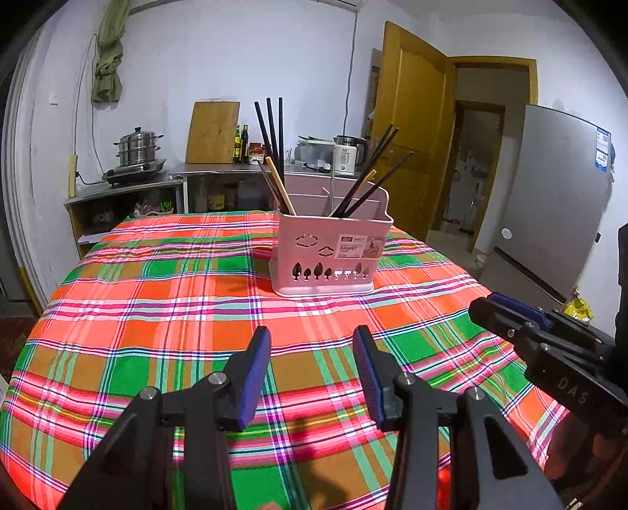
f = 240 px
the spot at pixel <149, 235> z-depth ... 42 cm
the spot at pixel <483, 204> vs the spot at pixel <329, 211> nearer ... the spot at pixel <329, 211>
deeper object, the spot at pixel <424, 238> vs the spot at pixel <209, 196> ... the spot at pixel <424, 238>
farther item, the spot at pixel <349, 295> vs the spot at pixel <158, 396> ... the spot at pixel <349, 295>
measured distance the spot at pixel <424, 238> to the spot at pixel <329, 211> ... 207 cm
